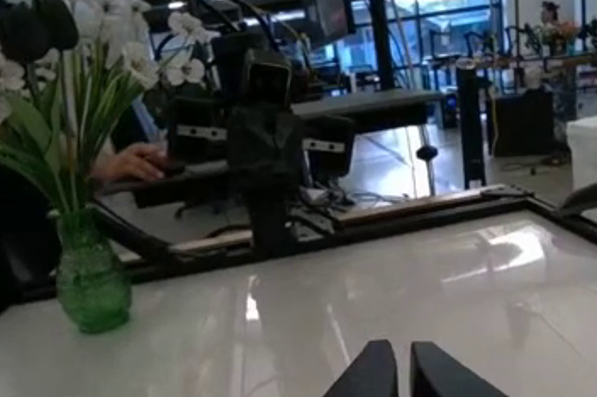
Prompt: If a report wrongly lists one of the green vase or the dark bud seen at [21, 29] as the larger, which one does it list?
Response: The dark bud

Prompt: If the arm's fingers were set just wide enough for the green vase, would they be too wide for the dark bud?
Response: Yes

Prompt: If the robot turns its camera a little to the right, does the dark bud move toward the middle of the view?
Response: No

